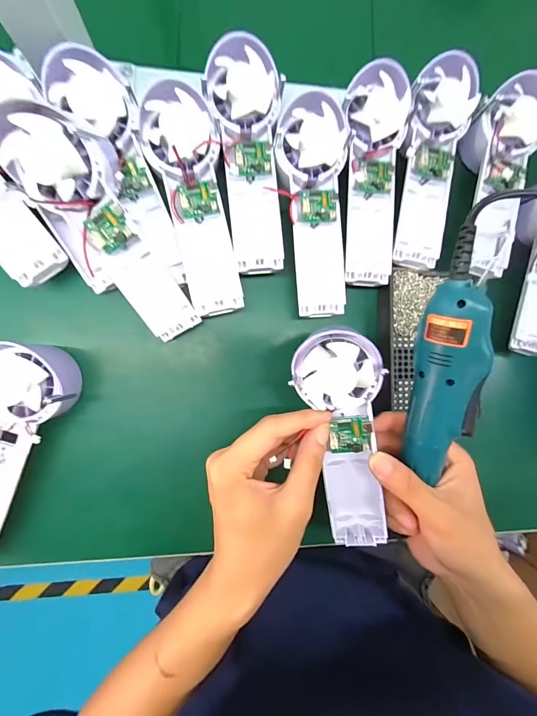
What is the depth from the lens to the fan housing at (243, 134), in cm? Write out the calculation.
Edge pixels: (233, 31), (273, 273)
True size across the line of sight ≈ 20.0 cm
Size in pixels = √((273 - 233)² + (273 - 31)²) = 245 px
Focal length ≈ 320 px
Depth = focal length × true size / size in pixels = 320 × 20.0 / 245 = 26.1 cm
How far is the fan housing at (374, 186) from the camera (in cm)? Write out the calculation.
Edge pixels: (376, 59), (376, 287)
True size across the line of sight ≈ 19.9 cm
Size in pixels = 287 - 59 = 228 px
Depth = focal length × true size / size in pixels = 320 × 19.9 / 228 = 27.9 cm
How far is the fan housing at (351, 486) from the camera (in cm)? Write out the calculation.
Edge pixels: (337, 328), (340, 545)
True size across the line of sight ≈ 16.4 cm
Size in pixels = √((340 - 337)² + (545 - 328)²) = 217 px
Depth = focal length × true size / size in pixels = 320 × 16.4 / 217 = 24.2 cm
